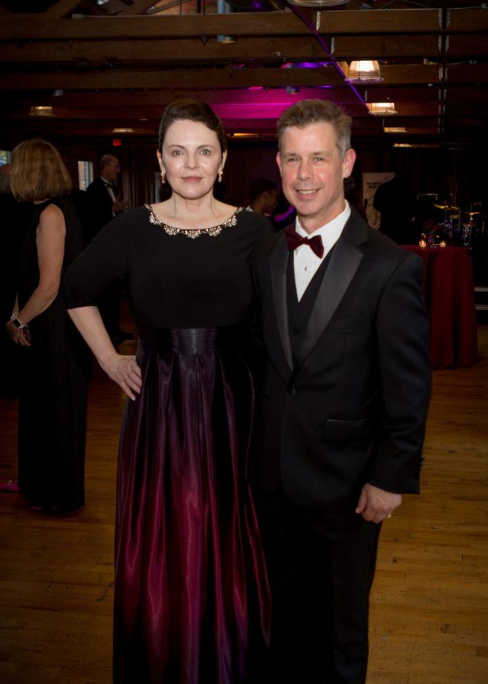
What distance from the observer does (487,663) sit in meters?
2.37

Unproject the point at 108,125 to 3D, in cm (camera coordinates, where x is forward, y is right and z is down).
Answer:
(1515, -246, -392)

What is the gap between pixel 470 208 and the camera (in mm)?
13827

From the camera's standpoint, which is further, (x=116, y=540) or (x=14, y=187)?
(x=14, y=187)

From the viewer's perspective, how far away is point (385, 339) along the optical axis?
1626 mm

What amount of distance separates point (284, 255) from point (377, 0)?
350 inches

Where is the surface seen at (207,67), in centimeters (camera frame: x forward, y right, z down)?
(1095, -48, -360)

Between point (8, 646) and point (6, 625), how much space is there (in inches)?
5.5

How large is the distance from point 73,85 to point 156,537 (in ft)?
31.6

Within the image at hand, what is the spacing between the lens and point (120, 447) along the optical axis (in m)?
1.93

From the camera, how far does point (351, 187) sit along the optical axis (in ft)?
12.9

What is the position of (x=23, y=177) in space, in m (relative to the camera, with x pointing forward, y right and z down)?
(3.27, -0.86, -0.64)

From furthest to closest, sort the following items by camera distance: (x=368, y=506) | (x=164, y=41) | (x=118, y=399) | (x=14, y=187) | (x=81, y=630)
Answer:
(x=164, y=41) > (x=118, y=399) > (x=14, y=187) > (x=81, y=630) > (x=368, y=506)

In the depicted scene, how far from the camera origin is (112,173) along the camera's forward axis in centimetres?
820

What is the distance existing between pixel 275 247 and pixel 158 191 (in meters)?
18.3

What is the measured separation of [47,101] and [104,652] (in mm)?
11477

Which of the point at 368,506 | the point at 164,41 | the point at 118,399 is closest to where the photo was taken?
the point at 368,506

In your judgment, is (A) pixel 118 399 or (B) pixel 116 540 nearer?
(B) pixel 116 540

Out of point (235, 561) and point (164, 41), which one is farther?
point (164, 41)

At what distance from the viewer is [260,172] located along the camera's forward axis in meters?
19.5

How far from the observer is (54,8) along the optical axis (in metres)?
8.01

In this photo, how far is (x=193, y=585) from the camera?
6.14 feet

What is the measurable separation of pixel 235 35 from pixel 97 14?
5021 mm
